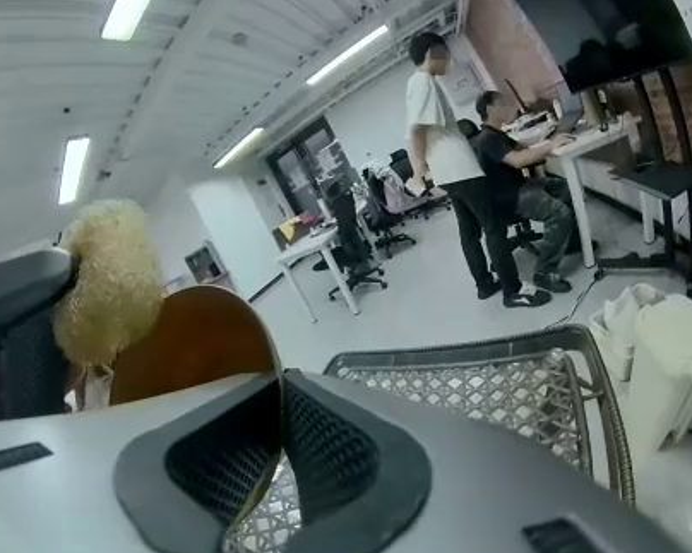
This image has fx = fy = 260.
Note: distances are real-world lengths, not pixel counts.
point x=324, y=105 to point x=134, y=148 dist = 3.2m
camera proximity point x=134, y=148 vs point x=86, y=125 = point x=86, y=125
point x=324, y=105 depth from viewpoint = 3.9m
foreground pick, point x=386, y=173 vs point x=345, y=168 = point x=386, y=173
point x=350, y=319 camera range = 2.3m
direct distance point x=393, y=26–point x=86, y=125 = 3.8m
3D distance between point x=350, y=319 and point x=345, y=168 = 3.3m
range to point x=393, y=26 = 2.6m
